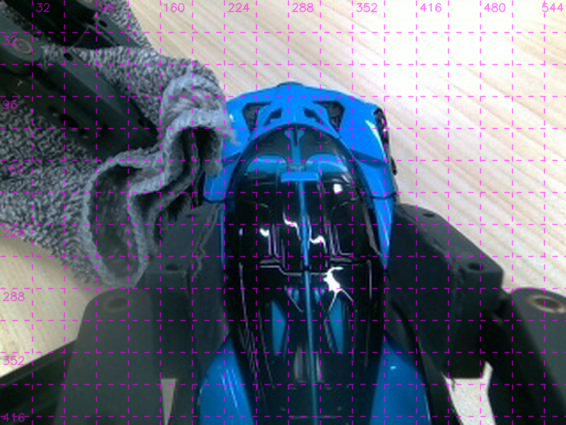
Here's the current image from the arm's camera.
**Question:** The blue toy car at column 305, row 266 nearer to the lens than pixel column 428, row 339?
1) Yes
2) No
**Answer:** 2

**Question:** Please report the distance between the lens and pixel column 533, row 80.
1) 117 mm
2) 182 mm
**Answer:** 2

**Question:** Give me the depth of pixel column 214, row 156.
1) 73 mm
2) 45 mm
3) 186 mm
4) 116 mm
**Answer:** 4

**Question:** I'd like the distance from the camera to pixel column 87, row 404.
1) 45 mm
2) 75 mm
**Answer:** 1

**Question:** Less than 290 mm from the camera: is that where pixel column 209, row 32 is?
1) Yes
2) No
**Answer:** 1

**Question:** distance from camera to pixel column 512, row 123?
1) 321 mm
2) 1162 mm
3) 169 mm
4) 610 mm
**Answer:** 3

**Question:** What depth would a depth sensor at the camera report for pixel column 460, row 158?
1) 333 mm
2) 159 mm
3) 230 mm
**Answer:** 2

